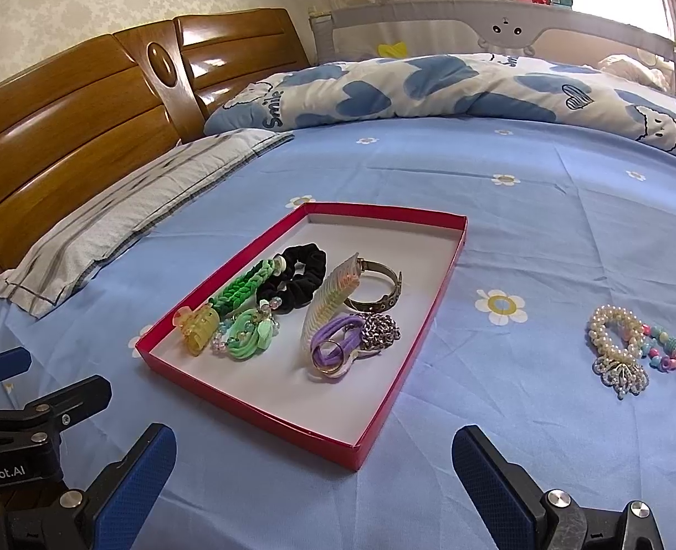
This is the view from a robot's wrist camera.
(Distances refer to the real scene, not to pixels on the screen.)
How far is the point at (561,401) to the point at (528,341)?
5.7 cm
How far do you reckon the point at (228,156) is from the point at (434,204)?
52.9 cm
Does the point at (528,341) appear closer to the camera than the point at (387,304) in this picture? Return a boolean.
true
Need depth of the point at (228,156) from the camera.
75.1 cm
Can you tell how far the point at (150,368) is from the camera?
25.7 cm
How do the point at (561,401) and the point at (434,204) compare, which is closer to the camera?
the point at (561,401)
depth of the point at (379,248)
36.7 cm
